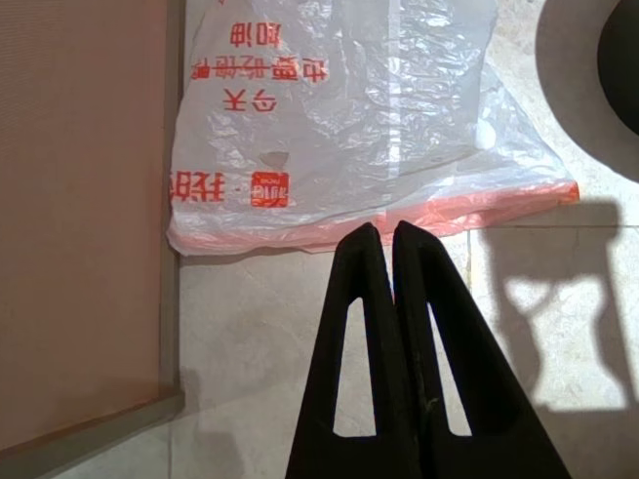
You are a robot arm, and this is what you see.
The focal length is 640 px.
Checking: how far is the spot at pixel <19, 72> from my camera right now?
0.343 m
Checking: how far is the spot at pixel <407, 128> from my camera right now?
0.591 m
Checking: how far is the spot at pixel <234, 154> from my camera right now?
0.594 m
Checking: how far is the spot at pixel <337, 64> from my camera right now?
0.577 m
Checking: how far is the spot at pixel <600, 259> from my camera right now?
0.668 m
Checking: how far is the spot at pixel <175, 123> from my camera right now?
0.661 m
